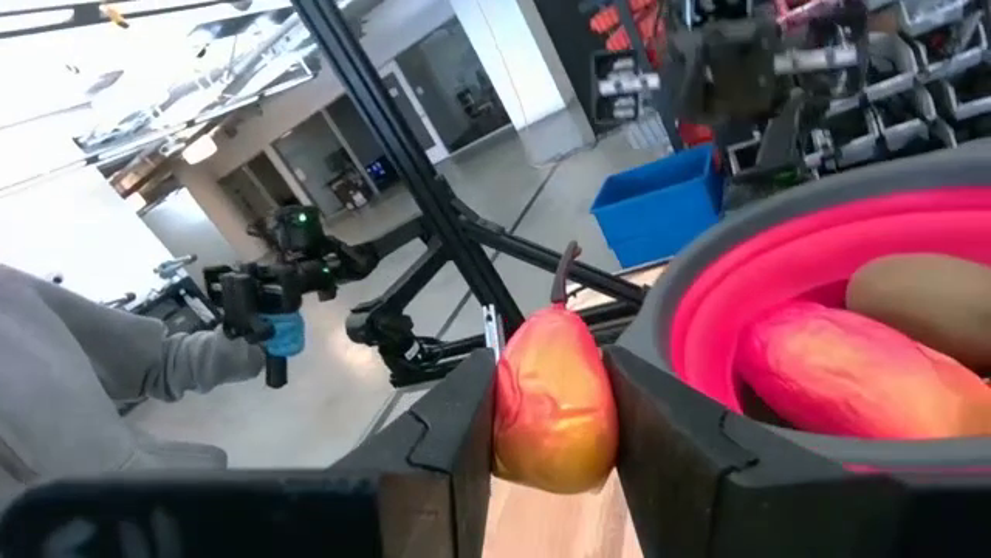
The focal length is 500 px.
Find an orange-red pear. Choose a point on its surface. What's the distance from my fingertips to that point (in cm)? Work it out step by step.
Where the fingertips would meet: at (546, 367), depth: about 10.9 cm
Orange-red pear: at (553, 394), depth: about 8.6 cm
Forward = object depth - fingertip depth = 8.6 - 10.9 = -2.3 cm
Right of the fingertips: about -0.1 cm
Down from the fingertips: about 0.1 cm
Total distance = sqrt(forward^2 + right^2 + down^2) = sqrt((-2.3)^2 + (-0.1)^2 + 0.1^2) = 2.3 cm
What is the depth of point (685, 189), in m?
2.008
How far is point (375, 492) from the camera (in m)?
0.034
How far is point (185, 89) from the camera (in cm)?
471.7
